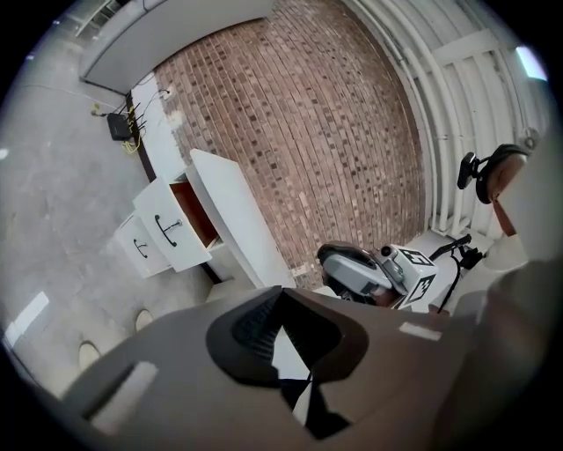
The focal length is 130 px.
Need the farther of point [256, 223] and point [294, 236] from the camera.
point [294, 236]
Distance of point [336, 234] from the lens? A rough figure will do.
approximately 46 inches
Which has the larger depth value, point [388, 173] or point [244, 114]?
point [388, 173]
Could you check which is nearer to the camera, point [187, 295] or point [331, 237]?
point [187, 295]
